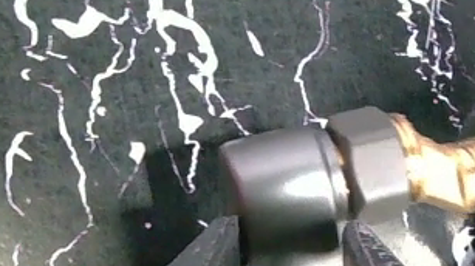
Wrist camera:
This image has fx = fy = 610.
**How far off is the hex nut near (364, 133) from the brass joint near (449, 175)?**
Around 28 mm.

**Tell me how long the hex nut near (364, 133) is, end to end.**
Around 31 mm.

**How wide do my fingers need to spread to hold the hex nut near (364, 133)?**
Around 17 mm.

